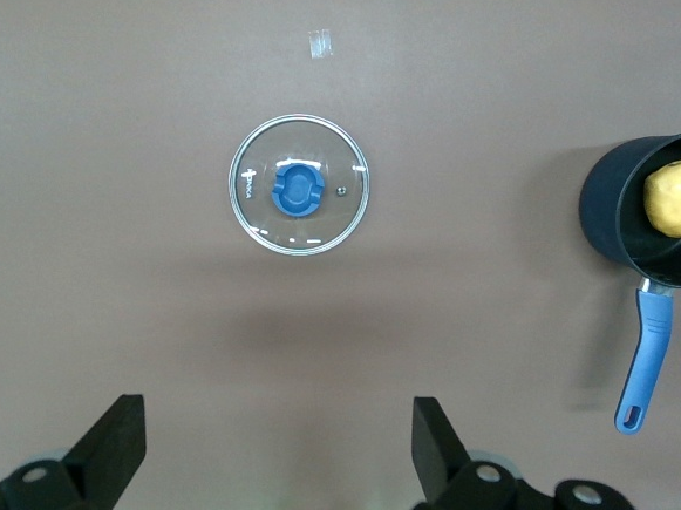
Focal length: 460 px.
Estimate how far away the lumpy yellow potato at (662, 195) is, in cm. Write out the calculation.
True size ≈ 7.6 cm
Endpoints: (662, 167), (662, 232)
Size in pixels = 232 − 167 = 65 px
Distance from the camera = focal length × true size ÷ size in pixels = 460 × 7.6 ÷ 65 = 53.8 cm
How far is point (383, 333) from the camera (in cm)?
59.2
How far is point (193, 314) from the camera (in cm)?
59.1
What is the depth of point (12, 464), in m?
0.64
